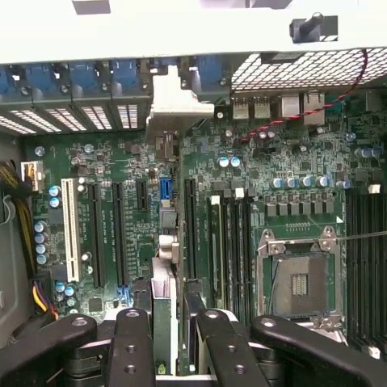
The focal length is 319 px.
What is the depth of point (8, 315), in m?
0.231
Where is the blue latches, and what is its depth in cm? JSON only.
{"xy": [44, 80], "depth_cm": 15.1}
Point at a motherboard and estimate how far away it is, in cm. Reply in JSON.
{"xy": [270, 161], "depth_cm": 27.6}
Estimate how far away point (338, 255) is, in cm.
28.1
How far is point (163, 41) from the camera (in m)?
0.122
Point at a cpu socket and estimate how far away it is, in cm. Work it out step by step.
Pixel: (298, 278)
Edge pixels: (256, 274), (340, 271)
Size in pixels = √((340 - 256)² + (274 - 271)²) = 84 px
Physical size ≈ 7.7 cm
Distance from the camera = focal length · physical size / size in pixels = 319 · 7.7 / 84 = 29.2 cm
